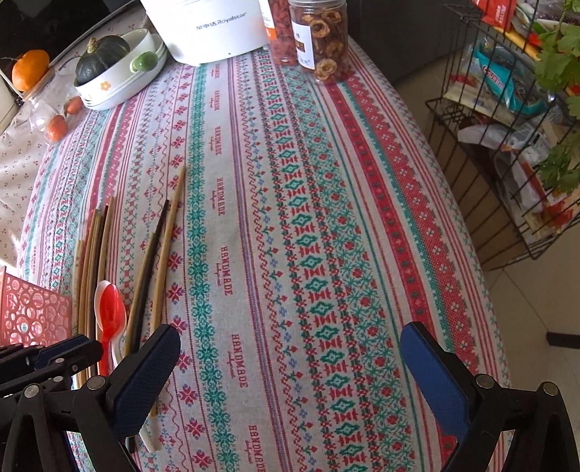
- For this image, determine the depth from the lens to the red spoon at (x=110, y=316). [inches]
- 7.9 in.
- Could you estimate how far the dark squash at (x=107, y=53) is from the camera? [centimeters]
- 25.9 cm.
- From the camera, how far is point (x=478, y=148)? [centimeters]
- 32.3 cm.
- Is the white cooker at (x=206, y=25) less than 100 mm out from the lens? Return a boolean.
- False
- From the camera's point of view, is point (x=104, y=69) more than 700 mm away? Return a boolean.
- False
